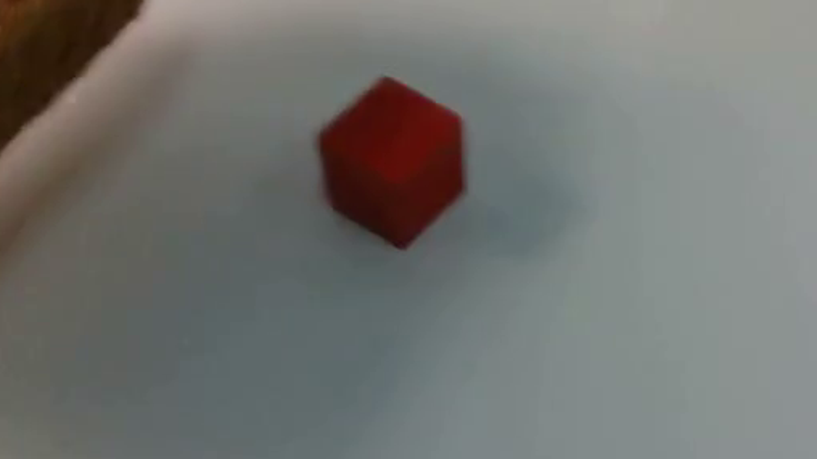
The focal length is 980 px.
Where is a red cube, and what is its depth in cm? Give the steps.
Position in the image: (393, 148)
Opposite edges: (340, 211), (446, 110)
Apparent span = √((446 - 340)² + (211 - 110)²) = 146 px
Actual span ≈ 7.2 cm
Depth = focal length · actual span / apparent span = 980 · 7.2 / 146 = 48.3 cm
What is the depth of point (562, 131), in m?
0.523
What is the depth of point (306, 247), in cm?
48.3
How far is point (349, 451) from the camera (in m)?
0.418
